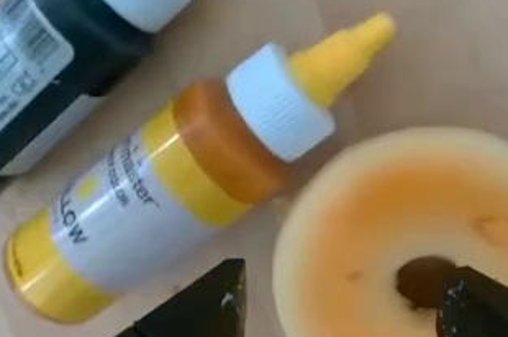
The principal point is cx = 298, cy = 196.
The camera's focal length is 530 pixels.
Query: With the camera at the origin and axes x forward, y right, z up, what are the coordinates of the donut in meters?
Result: (0.123, 0.032, -0.002)
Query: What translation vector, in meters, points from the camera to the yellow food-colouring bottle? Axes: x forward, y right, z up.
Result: (0.130, -0.029, 0.002)
